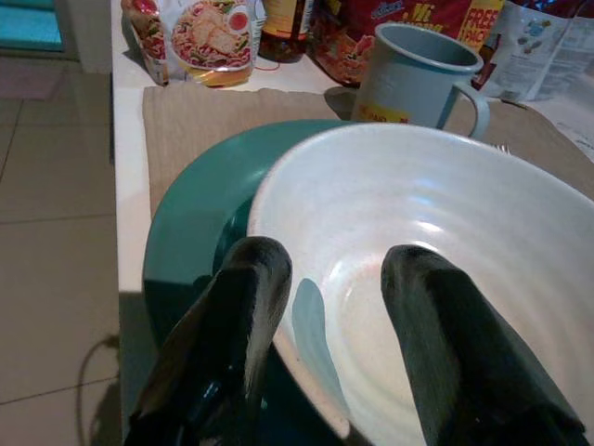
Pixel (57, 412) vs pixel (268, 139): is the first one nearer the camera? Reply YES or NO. NO.
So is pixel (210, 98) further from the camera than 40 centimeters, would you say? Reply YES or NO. NO.
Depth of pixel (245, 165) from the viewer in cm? About 20 centimeters.
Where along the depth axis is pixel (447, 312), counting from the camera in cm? About 7 centimeters.
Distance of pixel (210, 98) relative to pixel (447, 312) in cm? About 28 centimeters.
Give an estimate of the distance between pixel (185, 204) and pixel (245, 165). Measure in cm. About 4 centimeters.
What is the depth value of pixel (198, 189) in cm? About 18 centimeters.
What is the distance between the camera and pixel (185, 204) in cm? About 17 centimeters.
